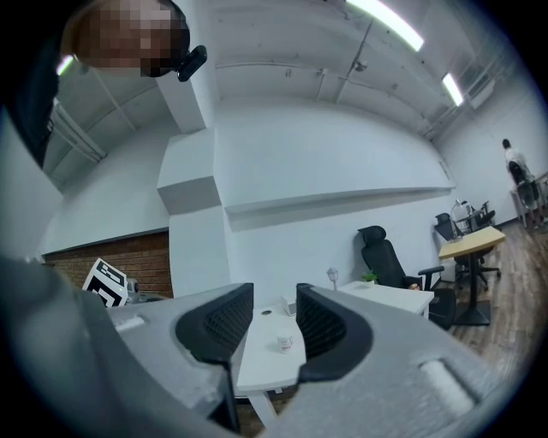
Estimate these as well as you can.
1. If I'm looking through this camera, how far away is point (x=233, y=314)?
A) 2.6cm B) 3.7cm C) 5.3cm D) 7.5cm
D
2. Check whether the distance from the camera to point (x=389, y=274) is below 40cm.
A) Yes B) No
B
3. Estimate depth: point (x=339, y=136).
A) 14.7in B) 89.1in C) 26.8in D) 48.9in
D
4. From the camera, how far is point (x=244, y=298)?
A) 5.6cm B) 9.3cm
B
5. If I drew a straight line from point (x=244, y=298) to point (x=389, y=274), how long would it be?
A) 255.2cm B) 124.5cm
B
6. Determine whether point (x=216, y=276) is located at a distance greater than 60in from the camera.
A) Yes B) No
B
